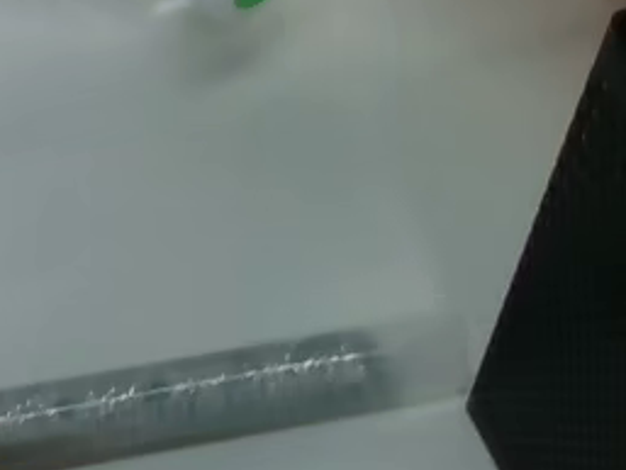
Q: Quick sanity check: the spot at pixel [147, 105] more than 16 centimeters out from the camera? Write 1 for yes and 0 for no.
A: 1
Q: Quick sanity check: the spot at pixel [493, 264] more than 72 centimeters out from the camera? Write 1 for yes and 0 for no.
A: 0
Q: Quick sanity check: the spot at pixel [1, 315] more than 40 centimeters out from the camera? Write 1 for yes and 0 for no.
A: 0
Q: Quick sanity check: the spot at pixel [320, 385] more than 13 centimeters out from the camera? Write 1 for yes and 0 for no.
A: 1
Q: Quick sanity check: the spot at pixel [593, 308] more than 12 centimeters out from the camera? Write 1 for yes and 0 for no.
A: 1
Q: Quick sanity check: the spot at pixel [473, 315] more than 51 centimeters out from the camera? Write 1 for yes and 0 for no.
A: 0
